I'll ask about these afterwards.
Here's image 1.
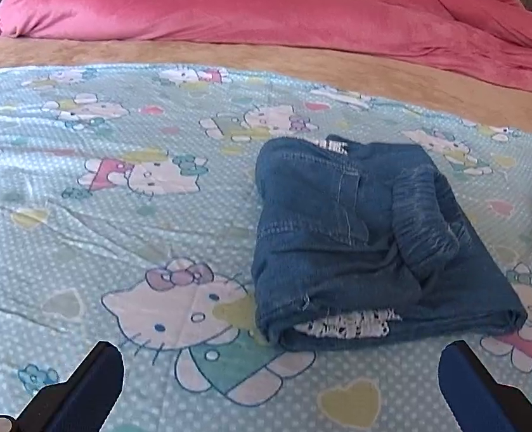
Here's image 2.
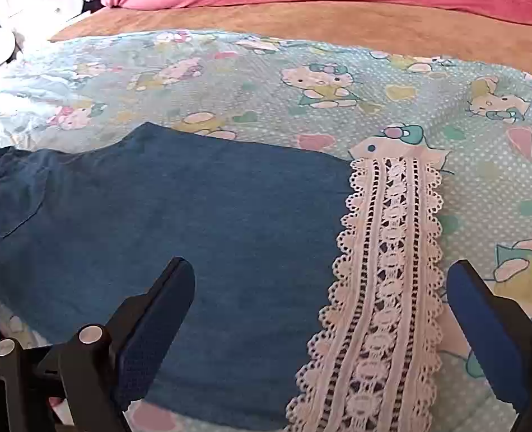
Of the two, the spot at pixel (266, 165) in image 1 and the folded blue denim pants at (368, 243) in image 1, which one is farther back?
spot at pixel (266, 165) in image 1
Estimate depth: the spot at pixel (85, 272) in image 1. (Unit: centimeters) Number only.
25.1
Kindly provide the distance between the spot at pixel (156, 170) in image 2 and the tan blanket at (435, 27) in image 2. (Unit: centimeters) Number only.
54.7
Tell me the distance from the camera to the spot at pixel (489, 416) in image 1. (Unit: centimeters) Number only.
7.2
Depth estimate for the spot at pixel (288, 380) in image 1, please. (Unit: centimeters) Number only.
20.5
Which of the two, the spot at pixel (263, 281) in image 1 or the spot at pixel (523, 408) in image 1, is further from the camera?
spot at pixel (263, 281) in image 1
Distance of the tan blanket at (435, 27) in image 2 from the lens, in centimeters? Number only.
50.3
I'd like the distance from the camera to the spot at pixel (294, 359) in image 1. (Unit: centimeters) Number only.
21.6
